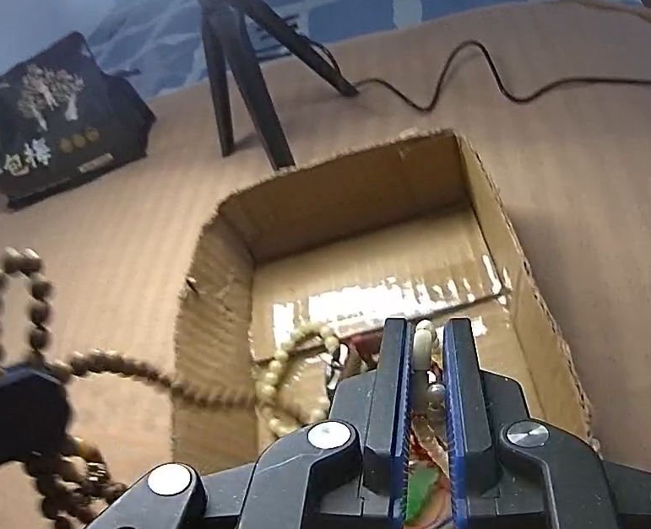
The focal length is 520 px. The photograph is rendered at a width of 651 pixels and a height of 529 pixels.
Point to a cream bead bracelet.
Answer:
[423,343]

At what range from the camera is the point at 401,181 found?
12.39 inches

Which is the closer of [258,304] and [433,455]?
[433,455]

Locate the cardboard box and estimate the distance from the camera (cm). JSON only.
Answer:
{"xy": [506, 229], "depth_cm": 23.4}

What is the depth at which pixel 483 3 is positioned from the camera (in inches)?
19.40

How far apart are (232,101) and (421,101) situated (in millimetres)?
215

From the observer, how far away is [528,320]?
0.752 feet

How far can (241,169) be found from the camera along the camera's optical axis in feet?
1.470

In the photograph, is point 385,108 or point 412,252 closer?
point 412,252

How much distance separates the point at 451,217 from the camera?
321 millimetres

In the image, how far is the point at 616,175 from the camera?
30.0 centimetres

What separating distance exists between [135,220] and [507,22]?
1.322 feet

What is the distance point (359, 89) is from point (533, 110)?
16.5 centimetres

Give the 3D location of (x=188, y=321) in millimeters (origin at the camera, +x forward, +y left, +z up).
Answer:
(283, 77, -33)

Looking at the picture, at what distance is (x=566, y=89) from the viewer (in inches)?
14.17

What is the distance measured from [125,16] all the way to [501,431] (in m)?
1.148

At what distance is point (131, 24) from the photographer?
903 mm

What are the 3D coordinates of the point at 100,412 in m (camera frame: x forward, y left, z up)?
(0.345, 0.167, -0.110)

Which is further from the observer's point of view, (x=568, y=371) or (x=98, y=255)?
(x=98, y=255)
